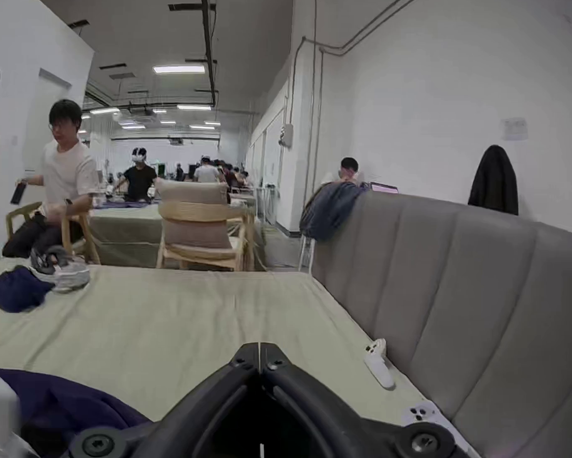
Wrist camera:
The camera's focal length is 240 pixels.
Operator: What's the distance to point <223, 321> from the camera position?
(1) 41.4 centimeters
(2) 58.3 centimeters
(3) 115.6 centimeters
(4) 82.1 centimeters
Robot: 2
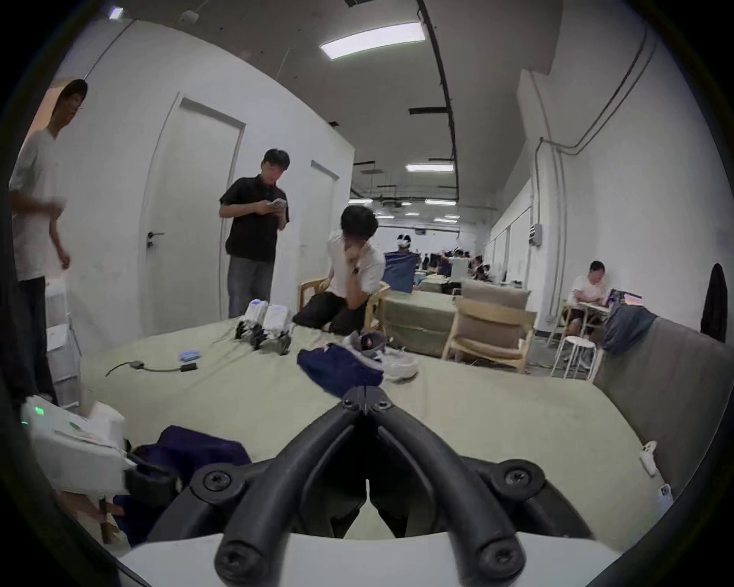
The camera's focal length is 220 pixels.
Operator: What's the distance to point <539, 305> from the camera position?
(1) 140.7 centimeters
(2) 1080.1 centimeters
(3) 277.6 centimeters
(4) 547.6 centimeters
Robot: 3
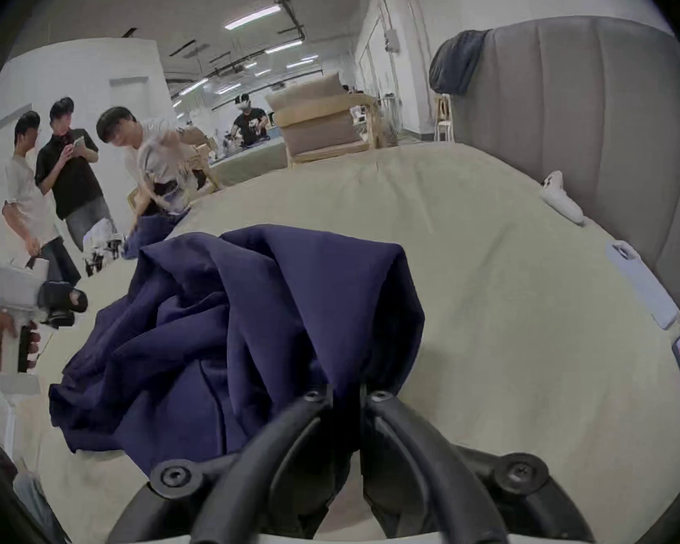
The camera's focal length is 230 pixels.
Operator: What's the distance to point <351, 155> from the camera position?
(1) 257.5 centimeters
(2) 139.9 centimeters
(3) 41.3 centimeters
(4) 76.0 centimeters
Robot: 4
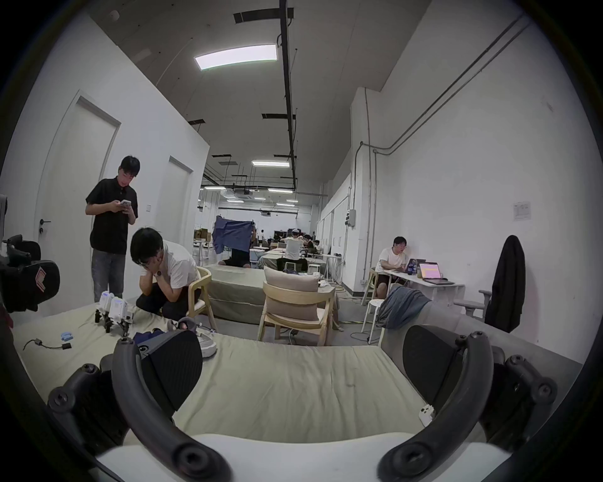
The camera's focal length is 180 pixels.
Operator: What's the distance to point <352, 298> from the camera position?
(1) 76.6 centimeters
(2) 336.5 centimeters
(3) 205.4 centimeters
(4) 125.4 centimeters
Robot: 2
